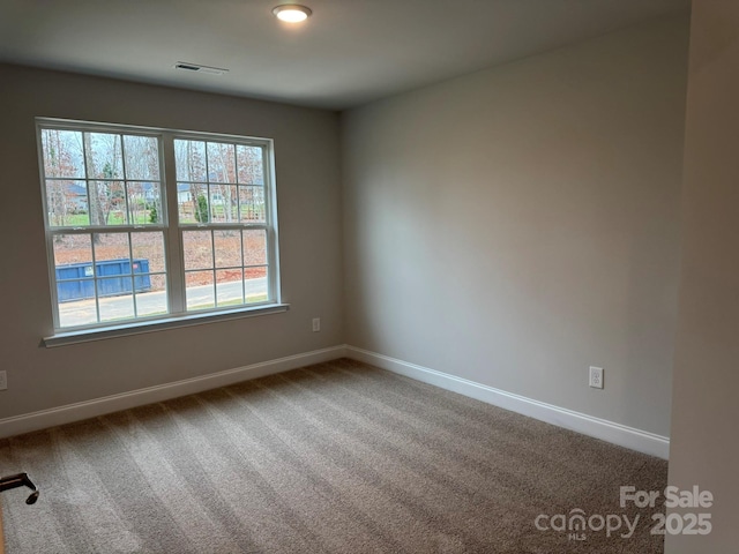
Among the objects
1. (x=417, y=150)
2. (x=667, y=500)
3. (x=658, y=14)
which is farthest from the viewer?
(x=417, y=150)

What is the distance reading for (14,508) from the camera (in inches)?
93.3

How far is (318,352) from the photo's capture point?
15.3ft

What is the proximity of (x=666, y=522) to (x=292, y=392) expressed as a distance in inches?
107

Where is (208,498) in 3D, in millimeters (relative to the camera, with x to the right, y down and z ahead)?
(-810, 1112, 2426)

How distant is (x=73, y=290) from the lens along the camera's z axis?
3.42 metres

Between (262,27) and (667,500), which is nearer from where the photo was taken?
(667,500)

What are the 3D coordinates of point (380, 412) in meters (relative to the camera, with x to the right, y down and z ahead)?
(0.08, 0.97, 3.44)

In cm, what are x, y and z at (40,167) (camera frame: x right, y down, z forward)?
(-221, -73, 324)

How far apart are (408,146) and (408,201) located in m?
0.45

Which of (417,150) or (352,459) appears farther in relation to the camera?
(417,150)

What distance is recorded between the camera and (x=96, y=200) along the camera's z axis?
3500 millimetres

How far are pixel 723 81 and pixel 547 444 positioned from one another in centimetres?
215

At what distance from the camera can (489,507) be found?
229 centimetres

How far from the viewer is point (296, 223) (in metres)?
4.44

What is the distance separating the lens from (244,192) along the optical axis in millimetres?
4227

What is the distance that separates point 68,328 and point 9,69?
5.62ft

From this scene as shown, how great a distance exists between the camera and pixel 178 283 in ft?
12.7

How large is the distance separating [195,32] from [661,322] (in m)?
2.99

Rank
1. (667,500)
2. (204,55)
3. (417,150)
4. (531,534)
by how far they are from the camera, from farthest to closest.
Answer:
(417,150) → (204,55) → (531,534) → (667,500)

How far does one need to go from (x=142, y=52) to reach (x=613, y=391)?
11.4 feet

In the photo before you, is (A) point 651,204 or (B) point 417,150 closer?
(A) point 651,204

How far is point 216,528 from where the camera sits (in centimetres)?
218
